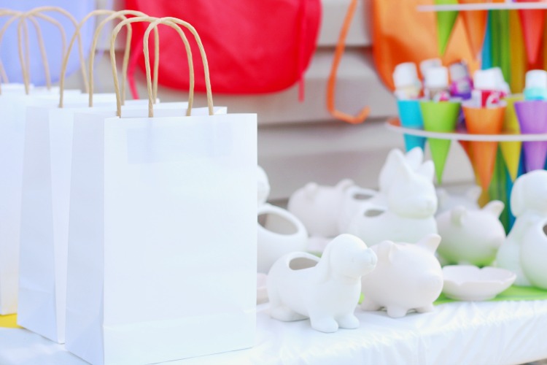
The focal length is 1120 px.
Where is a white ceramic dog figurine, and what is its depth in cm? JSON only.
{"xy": [321, 285], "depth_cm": 141.4}
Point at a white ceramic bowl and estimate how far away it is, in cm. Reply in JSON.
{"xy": [475, 282], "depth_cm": 153.1}
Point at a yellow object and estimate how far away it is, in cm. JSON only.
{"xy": [511, 146], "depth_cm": 173.7}
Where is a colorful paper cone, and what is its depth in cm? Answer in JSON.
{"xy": [484, 148], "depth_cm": 175.1}
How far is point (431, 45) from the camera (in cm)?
208.9
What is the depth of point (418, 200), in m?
1.60
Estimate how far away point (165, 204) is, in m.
1.32
